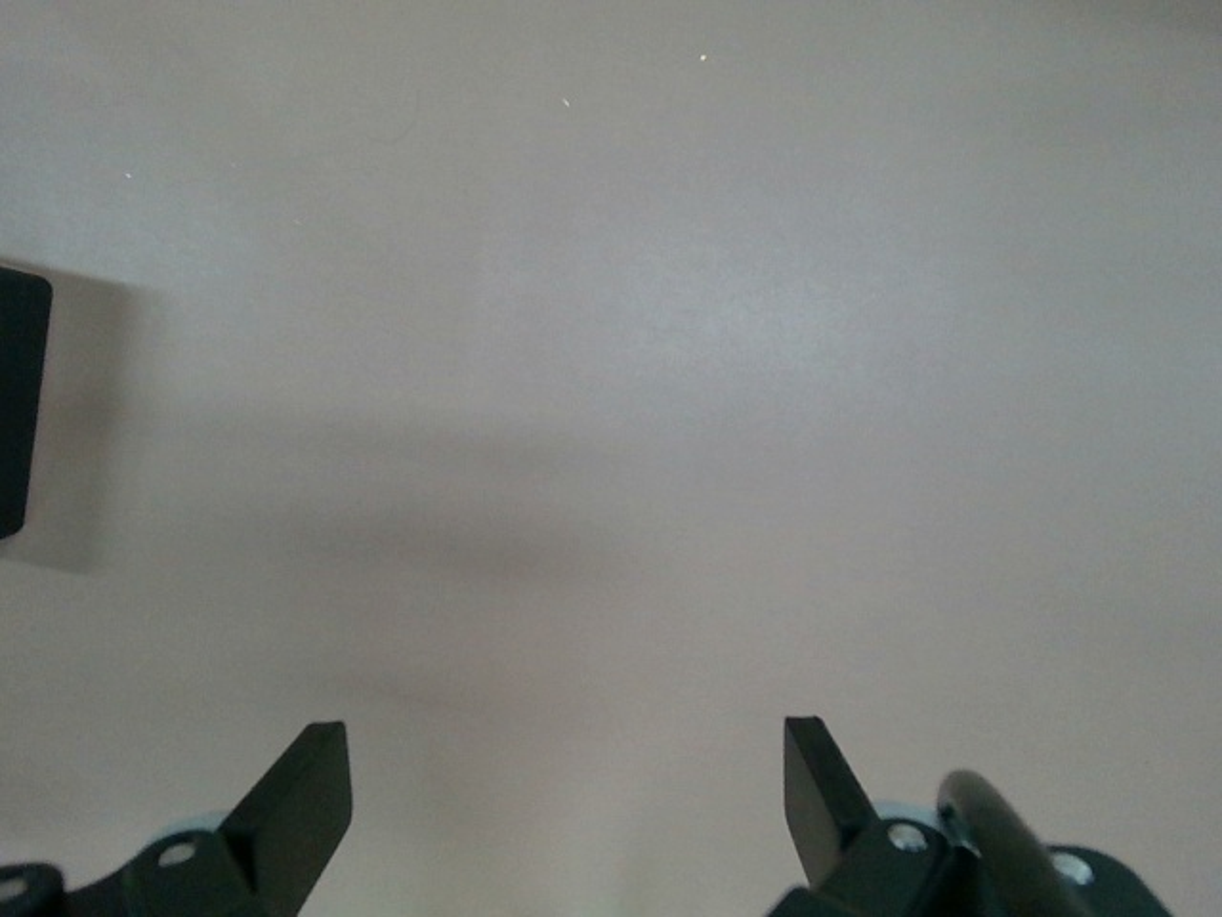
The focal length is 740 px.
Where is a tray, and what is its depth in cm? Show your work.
Location: (16, 402)
Opposite edges: (26, 272), (26, 516)
Size in pixels = 516 - 272 = 244 px
Physical size ~ 21.2 cm
Depth = focal length * physical size / size in pixels = 740 * 21.2 / 244 = 64.3 cm
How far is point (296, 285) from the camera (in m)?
0.62
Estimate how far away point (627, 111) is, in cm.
59.9
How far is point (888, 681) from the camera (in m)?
0.66
